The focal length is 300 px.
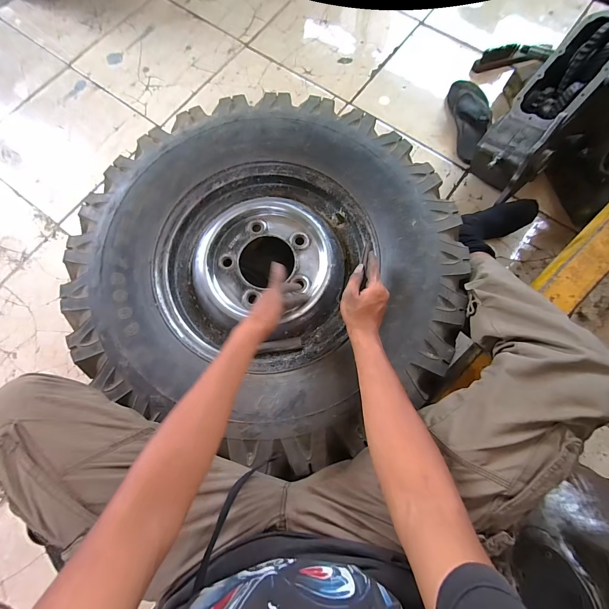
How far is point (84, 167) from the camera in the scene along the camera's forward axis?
0.832 m

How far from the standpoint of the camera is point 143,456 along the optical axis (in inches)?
12.21

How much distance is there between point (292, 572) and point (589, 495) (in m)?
0.571

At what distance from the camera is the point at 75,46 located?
90.1 cm

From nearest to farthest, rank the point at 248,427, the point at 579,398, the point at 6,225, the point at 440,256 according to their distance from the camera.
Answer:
the point at 579,398, the point at 248,427, the point at 440,256, the point at 6,225

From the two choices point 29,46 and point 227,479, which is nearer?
point 227,479

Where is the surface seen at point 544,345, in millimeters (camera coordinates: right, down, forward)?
(325, 56, 411)

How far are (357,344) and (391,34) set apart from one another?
976 millimetres

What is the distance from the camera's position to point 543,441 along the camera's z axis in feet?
1.185

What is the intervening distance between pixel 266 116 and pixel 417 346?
21.40 inches

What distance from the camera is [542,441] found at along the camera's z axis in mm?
361

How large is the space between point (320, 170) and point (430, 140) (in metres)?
0.418

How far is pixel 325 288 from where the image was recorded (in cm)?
59.2

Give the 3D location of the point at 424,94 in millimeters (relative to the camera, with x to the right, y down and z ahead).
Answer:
(342, -598, 864)

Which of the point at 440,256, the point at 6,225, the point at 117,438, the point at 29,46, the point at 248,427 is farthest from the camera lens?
the point at 29,46

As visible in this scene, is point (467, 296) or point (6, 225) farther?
point (6, 225)

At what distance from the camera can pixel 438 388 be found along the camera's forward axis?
1.804 feet

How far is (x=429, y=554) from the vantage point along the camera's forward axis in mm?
284

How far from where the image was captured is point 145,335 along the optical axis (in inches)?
21.25

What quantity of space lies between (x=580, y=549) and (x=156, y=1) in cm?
163.5

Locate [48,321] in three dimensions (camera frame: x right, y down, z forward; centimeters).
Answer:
(-63.1, 4.3, 74.6)

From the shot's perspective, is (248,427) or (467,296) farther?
(467,296)

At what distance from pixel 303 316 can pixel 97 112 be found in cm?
86.3
